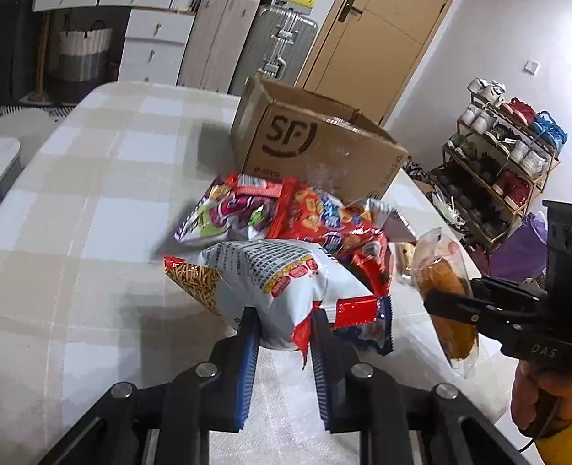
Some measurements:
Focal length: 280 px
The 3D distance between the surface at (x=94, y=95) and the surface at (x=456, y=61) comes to 3.546 meters.
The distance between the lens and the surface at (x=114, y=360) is 0.182 meters.
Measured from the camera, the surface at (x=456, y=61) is 2.396 meters away.
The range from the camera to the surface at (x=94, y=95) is 0.487 meters.
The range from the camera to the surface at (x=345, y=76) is 2.773 meters.
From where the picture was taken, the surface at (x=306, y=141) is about 0.380 meters away.
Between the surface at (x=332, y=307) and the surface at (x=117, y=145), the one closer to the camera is the surface at (x=332, y=307).
